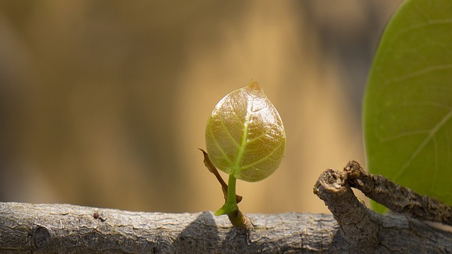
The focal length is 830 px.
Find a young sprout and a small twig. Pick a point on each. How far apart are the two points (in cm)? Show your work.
Young sprout: at (245, 140), depth ≈ 22.6 cm
Small twig: at (423, 206), depth ≈ 23.4 cm
Difference in the image plane ≈ 5.3 cm
Depth difference = 23.4 - 22.6 = 0.8 cm
Distance = sqrt(difference in the image plane^2 + depth difference^2) = sqrt(5.3^2 + 0.8^2) = 5.4 cm
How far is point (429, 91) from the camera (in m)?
0.265
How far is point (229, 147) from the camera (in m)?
0.227
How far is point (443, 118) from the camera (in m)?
0.265
